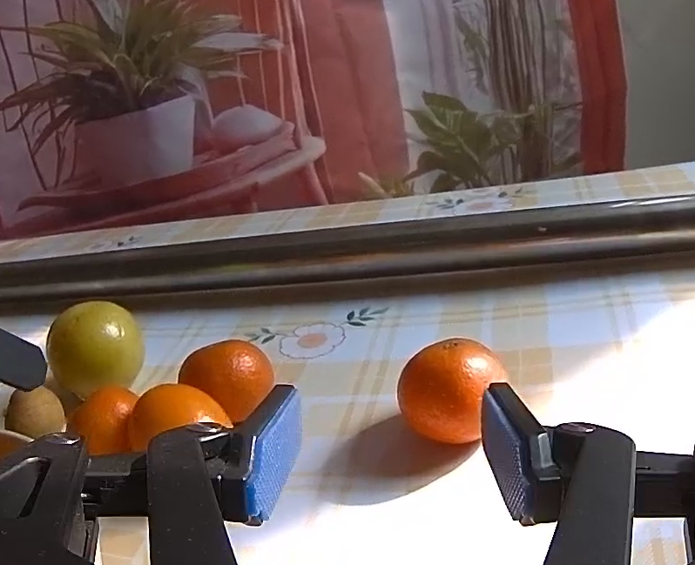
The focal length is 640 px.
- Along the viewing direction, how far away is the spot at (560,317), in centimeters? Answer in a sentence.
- From where the picture was taken, the spot at (560,317) is about 27.4 centimeters away.
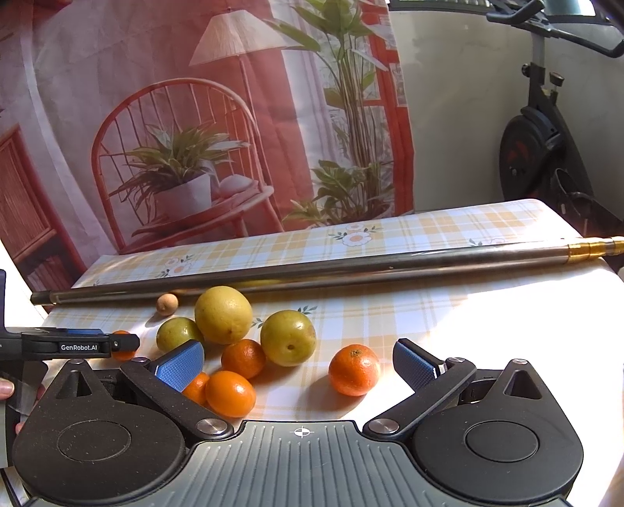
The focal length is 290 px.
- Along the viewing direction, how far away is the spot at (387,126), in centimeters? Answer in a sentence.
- From where the picture was taken, the spot at (387,126) is about 76.6 centimeters away.
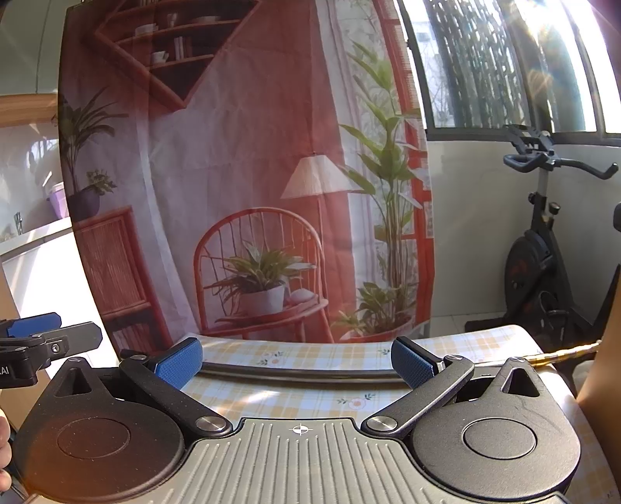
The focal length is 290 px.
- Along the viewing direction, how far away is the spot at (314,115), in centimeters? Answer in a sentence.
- From where the picture was taken, the spot at (314,115) is about 79.4 centimeters away.
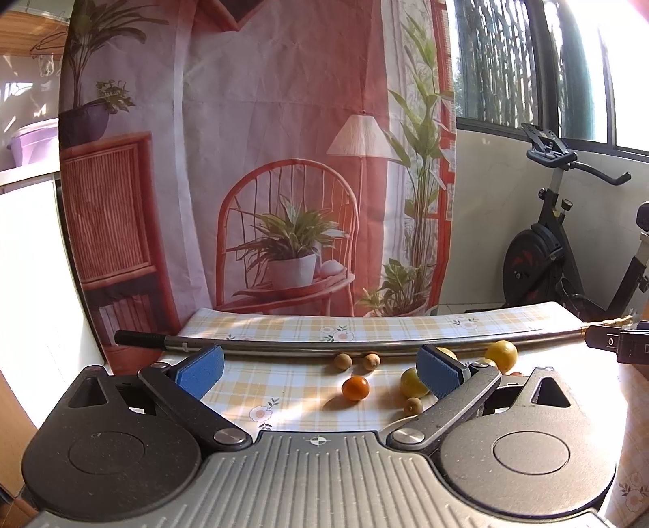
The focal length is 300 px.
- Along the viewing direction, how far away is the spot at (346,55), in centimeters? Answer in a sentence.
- From where the picture was taken, the spot at (346,55) is about 66.1 centimeters away.
